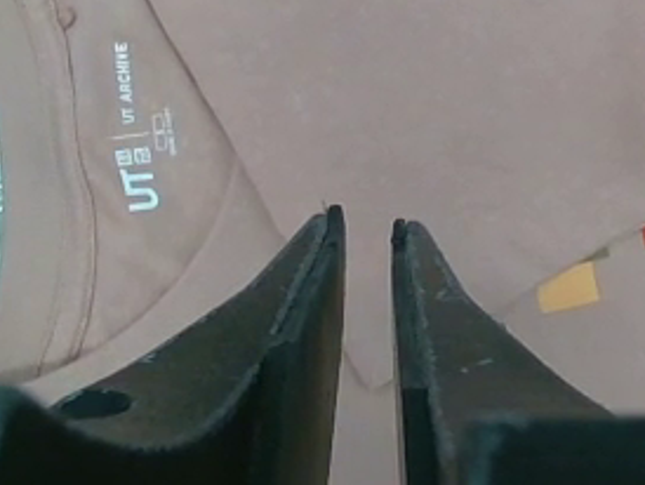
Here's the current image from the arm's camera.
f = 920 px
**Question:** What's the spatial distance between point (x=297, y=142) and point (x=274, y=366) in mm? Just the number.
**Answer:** 214

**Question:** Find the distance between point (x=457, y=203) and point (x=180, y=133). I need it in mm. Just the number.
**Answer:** 93

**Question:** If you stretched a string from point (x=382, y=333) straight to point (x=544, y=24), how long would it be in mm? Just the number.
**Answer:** 119

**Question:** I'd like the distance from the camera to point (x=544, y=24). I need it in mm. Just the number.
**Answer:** 309

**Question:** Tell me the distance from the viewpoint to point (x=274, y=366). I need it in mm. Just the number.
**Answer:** 90

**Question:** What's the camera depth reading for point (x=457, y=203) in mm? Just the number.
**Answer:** 305

